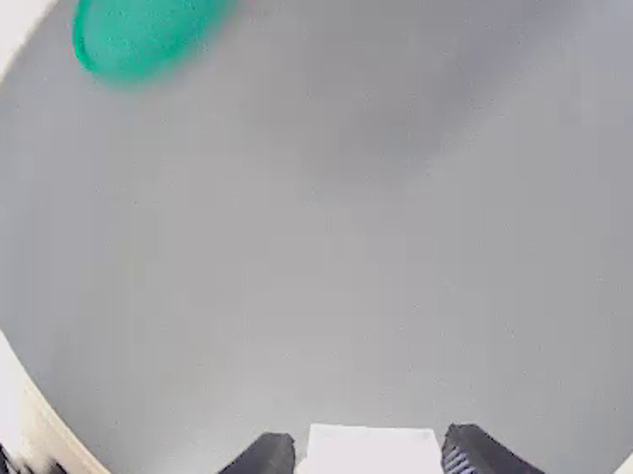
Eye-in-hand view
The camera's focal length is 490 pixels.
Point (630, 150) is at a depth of 0.17 m.
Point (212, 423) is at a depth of 0.18 m.
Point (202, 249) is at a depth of 0.18 m.
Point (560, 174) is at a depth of 0.17 m.
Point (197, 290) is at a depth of 0.18 m.
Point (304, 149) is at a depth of 0.17 m.
